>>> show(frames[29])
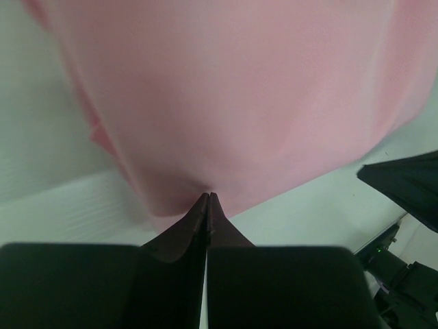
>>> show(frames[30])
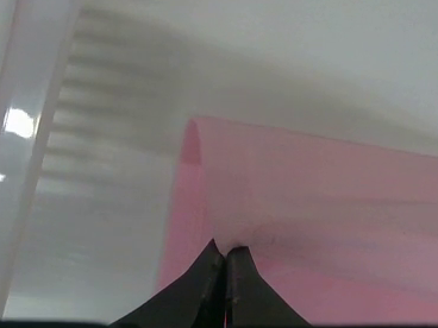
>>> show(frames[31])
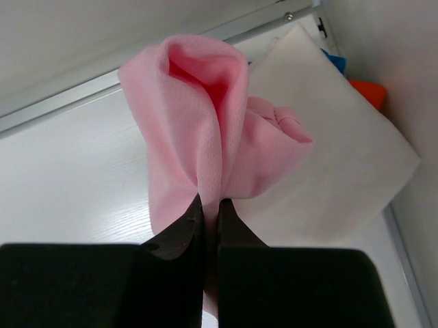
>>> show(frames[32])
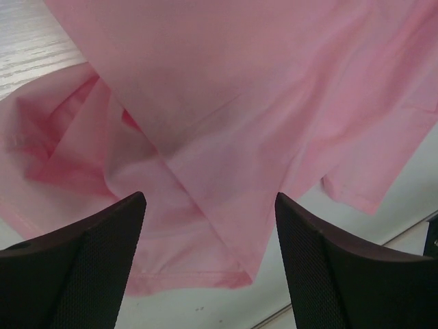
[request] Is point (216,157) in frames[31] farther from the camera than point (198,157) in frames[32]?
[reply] no
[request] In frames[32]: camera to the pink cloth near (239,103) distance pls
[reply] 207 millimetres
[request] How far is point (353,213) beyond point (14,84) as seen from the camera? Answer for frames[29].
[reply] 303 millimetres
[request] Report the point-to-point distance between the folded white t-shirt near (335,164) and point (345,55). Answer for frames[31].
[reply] 170 millimetres
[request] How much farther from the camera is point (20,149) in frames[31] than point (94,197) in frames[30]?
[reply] 196 millimetres
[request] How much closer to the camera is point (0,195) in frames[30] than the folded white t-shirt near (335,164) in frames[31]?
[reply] 53 millimetres
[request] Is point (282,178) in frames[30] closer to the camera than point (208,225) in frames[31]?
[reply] no
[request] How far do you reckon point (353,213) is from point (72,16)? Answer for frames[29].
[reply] 424 millimetres
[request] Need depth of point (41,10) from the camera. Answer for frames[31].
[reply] 239 millimetres
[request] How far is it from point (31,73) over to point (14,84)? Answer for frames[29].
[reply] 7 millimetres
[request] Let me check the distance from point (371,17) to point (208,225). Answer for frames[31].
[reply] 282 millimetres
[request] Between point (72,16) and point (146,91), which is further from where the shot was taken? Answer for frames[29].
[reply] point (146,91)
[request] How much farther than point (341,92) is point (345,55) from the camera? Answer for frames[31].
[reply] 90 millimetres
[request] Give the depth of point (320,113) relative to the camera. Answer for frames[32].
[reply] 239 millimetres
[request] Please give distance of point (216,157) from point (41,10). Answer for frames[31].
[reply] 242 millimetres
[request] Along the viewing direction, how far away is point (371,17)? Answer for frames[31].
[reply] 265 millimetres
